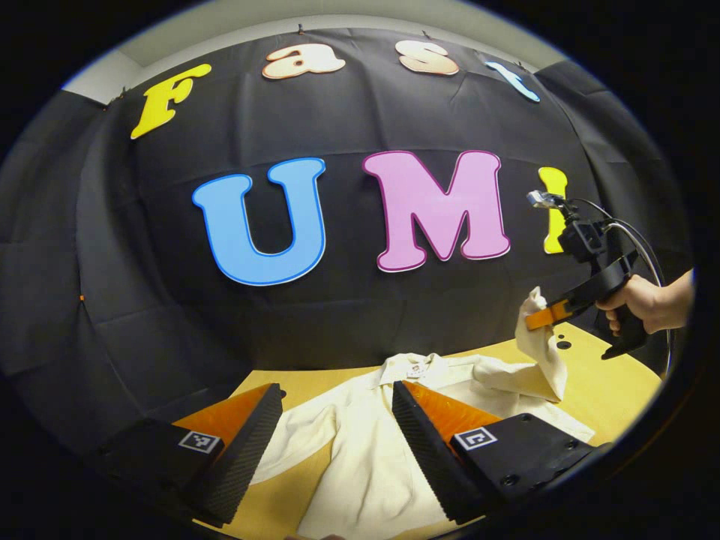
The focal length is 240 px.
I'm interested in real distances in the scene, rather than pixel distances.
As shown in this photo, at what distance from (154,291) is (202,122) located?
57.2cm

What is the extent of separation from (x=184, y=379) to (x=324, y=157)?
2.833 feet

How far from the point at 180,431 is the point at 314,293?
517 mm

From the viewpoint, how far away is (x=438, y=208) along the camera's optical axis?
0.513m

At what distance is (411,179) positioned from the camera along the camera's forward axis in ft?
1.619

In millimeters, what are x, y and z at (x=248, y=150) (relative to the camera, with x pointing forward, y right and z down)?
(455, -253, -325)

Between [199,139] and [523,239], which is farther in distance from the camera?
[523,239]

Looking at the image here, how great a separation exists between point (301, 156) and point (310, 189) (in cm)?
9.4

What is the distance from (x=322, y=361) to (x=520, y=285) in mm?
622

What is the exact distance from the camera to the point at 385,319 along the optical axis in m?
0.595

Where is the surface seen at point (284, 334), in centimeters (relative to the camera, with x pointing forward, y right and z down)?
(60.4, -20.2, 19.8)

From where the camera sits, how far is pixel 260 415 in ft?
0.293

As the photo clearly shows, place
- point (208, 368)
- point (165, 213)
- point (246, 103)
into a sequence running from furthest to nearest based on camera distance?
point (208, 368)
point (165, 213)
point (246, 103)

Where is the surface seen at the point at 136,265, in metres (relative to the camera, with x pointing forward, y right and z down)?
(0.479, -0.656, -0.020)

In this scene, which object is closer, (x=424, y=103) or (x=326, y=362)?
(x=424, y=103)

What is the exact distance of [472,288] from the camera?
1.887 feet

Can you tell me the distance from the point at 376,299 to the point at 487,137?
56.8 cm

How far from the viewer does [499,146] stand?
47.0cm

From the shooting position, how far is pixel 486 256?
54.9 centimetres

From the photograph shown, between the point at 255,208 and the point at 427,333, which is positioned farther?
the point at 427,333

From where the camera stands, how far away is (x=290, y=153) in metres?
0.468

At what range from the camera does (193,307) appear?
0.564 metres

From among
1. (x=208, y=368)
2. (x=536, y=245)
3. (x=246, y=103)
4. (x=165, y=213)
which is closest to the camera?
(x=246, y=103)
